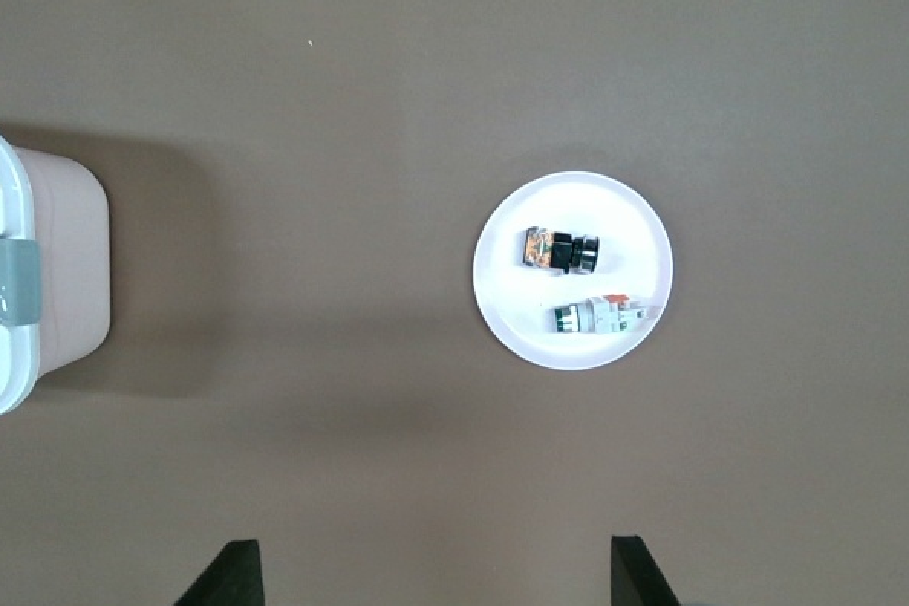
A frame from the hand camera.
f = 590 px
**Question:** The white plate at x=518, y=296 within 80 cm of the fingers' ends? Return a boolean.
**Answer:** true

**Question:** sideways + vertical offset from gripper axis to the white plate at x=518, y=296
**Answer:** right by 5.6 cm; up by 4.8 cm

